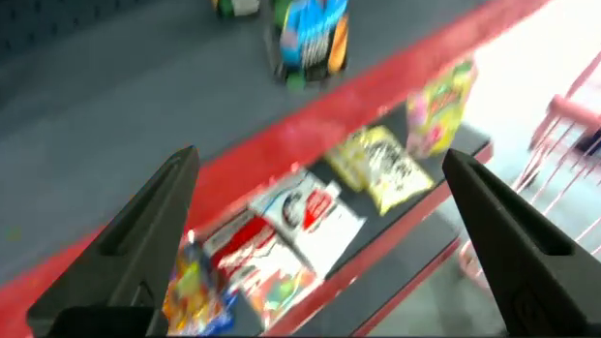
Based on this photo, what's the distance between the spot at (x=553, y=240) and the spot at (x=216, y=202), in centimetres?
20.2
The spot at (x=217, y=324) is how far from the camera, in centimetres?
51.4
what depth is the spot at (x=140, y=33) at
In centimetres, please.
36.0
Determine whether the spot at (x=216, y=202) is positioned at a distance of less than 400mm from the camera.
yes
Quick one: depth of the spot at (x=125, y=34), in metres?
0.366
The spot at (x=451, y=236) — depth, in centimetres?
98.8
